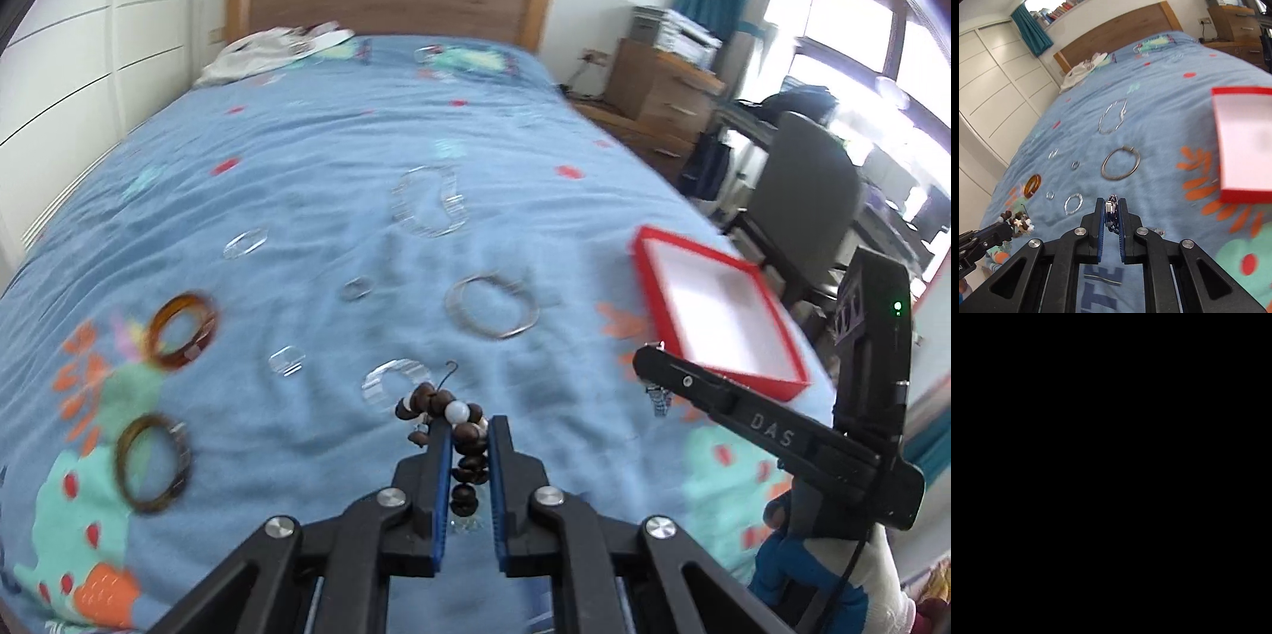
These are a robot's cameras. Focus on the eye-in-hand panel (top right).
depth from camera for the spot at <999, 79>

About 1.03 meters from the camera.

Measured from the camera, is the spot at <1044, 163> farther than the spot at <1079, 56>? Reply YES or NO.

NO

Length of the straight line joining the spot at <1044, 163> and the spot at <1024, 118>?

Approximately 1.24 meters.

